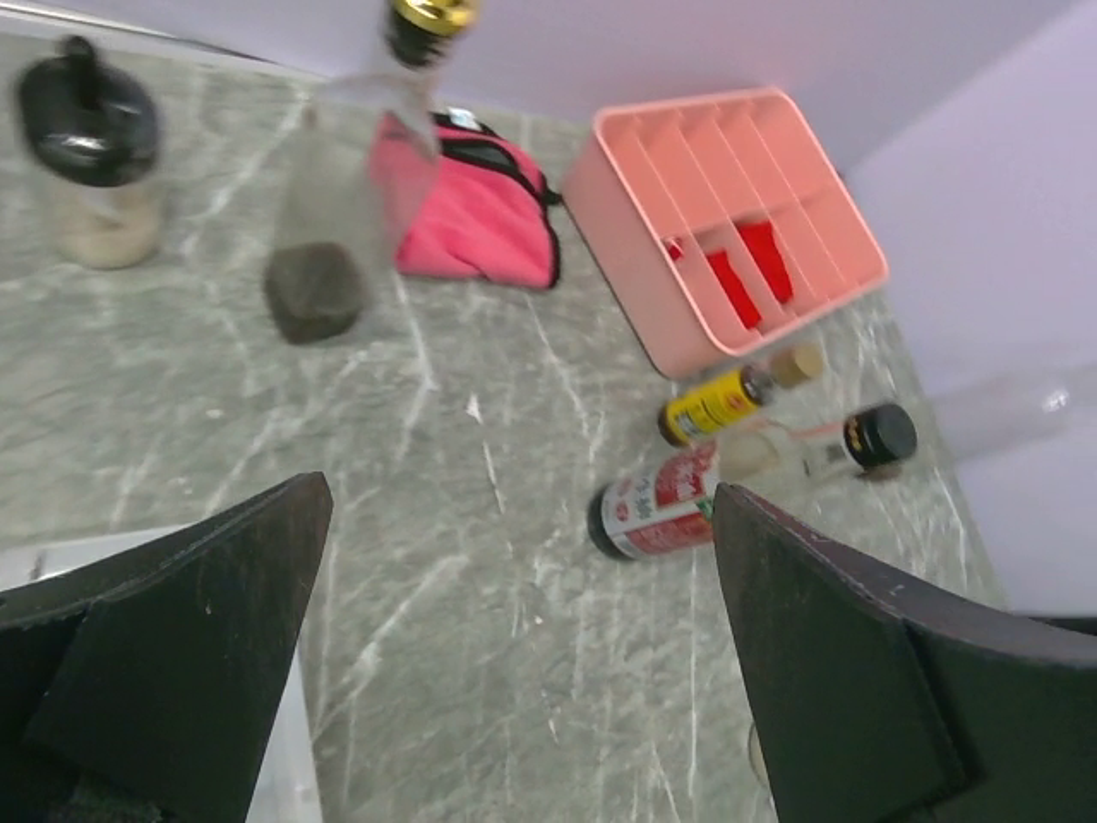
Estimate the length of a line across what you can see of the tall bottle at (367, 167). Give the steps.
True size ≈ 6.7 cm
Edge pixels: (297, 149), (433, 184)
Apparent size = √((433 − 297)² + (184 − 149)²) = 140 px
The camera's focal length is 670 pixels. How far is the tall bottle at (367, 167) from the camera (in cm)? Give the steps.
Depth = focal length × true size / apparent size = 670 × 6.7 / 140 = 32.1 cm
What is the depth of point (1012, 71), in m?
0.736
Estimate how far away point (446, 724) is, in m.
0.425
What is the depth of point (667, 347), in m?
0.582
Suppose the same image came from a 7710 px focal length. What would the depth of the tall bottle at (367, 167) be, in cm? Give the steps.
Depth = focal length × true size / apparent size = 7710 × 6.7 / 140 = 369.0 cm
